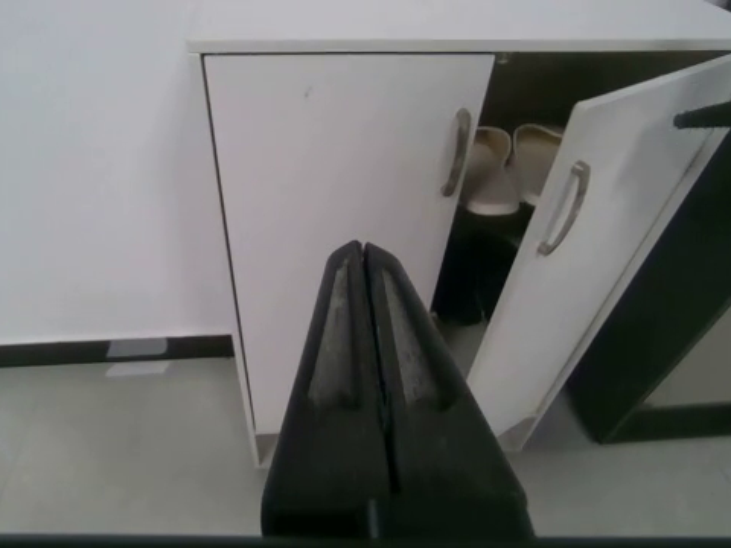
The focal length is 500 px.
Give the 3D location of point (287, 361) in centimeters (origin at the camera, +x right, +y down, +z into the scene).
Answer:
(-10.6, 11.8, 66.1)

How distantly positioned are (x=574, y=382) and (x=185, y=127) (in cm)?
84.5

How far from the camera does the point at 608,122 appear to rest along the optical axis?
0.416 m

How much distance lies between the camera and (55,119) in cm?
57.2

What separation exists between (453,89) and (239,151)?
0.190m

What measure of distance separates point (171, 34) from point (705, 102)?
1.735 ft

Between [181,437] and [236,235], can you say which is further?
[181,437]

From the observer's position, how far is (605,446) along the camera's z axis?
0.949 metres

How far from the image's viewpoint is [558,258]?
562 millimetres

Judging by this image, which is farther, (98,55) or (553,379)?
(553,379)

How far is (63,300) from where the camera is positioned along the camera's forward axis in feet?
2.639

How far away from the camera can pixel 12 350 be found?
86.9cm

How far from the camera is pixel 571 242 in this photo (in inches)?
21.81

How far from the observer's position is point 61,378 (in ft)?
2.952

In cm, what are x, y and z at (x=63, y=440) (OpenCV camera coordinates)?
(-53.8, 29.7, 83.0)

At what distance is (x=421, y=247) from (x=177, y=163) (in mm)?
347

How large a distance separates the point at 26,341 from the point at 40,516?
309 mm

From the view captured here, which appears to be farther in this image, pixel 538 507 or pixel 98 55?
pixel 538 507

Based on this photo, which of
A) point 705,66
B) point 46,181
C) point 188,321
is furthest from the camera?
point 188,321

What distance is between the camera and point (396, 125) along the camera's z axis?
441mm

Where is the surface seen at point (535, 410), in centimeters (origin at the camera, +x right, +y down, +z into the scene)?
(26.5, 21.4, 79.7)

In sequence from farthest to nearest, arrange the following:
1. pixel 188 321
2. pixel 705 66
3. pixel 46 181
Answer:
pixel 188 321
pixel 46 181
pixel 705 66

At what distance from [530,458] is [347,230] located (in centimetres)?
63.2
